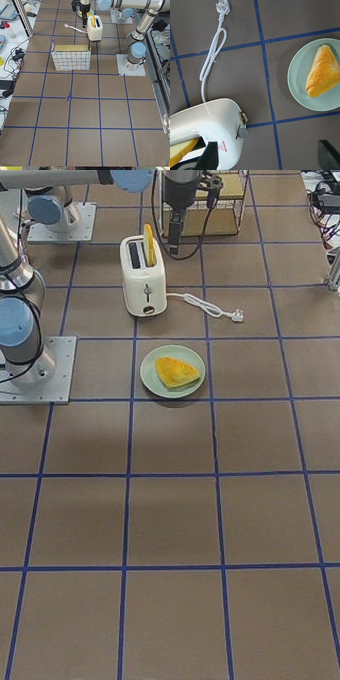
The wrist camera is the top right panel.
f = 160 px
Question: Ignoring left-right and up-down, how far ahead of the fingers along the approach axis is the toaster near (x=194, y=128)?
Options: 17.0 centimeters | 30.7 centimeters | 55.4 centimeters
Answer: 17.0 centimeters

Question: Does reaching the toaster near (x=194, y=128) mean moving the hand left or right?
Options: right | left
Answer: left

